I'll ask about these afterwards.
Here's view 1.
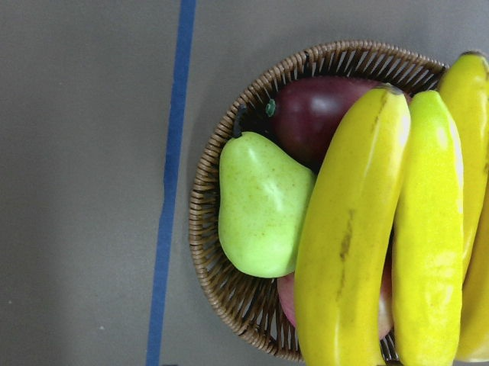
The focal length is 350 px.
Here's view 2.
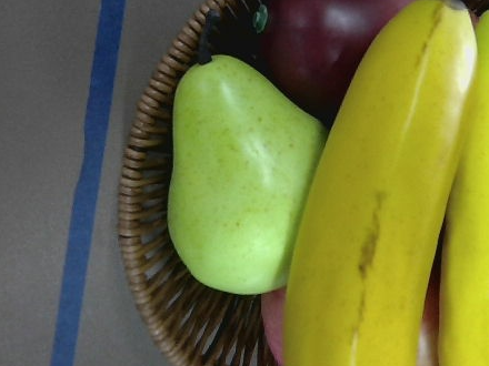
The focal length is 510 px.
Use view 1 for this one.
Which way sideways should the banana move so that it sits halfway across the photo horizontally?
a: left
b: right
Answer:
a: left
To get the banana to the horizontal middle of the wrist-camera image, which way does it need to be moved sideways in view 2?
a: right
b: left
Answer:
b: left
